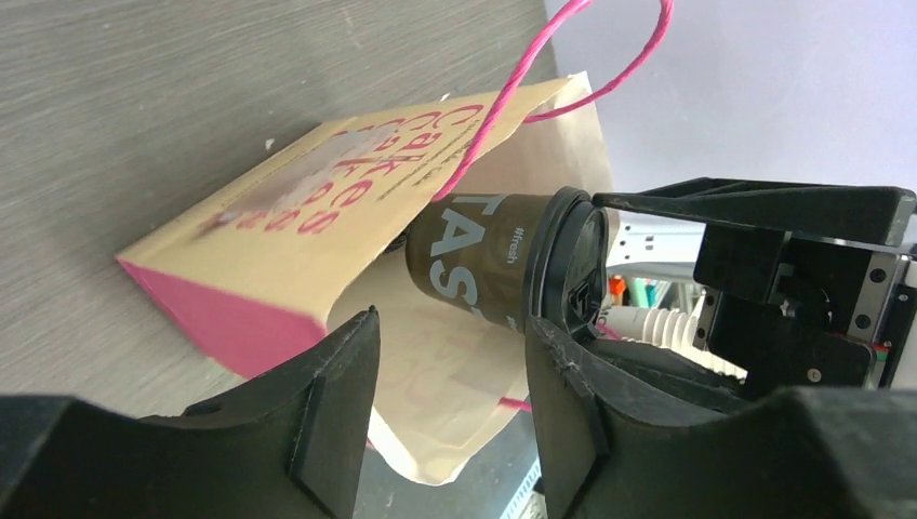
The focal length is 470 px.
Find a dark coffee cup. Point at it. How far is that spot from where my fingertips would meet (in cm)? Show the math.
Where the fingertips would meet: at (450, 318), depth ≈ 14.9 cm
Dark coffee cup: at (507, 251), depth ≈ 23.0 cm
Ahead = object depth - fingertip depth = 23.0 - 14.9 = 8.1 cm
Right of the fingertips ≈ 2.7 cm
Down from the fingertips ≈ -2.3 cm
Straight-line distance = sqrt(ahead^2 + right^2 + down^2) = sqrt(8.1^2 + 2.7^2 + (-2.3)^2) = 8.8 cm
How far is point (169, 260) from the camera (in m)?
0.278
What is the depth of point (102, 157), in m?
0.318
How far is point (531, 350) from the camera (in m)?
0.129
